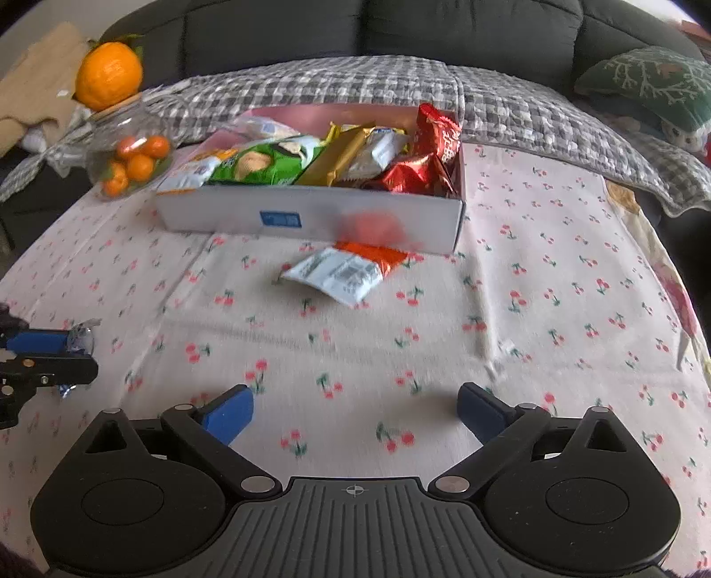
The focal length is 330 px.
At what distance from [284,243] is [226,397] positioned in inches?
5.84

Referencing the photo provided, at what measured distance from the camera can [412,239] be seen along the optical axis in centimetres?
21.7

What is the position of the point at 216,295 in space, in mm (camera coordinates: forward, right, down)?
(201, -90, -7)

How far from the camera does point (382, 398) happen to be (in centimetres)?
15.1

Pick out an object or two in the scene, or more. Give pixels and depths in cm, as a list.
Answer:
- orange-and-white packet [342, 272]: 18.8 cm
- white box [311, 217]: 22.0 cm

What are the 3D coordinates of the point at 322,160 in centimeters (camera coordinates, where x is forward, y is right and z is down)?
(23.5, -2.6, -11.2)

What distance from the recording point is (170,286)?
0.705 ft

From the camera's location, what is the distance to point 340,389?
155 millimetres

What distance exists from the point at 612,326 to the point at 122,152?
0.541 m

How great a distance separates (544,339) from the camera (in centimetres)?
17.0

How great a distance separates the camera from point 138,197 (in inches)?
13.05

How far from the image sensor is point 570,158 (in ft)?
1.019

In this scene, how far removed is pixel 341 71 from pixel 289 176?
32.3 cm

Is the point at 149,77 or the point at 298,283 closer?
the point at 298,283

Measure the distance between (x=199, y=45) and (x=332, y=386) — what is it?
1082mm

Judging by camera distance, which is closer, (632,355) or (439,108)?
(632,355)

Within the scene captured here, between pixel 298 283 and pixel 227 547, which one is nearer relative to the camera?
pixel 227 547

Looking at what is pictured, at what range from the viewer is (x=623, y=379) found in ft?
0.481
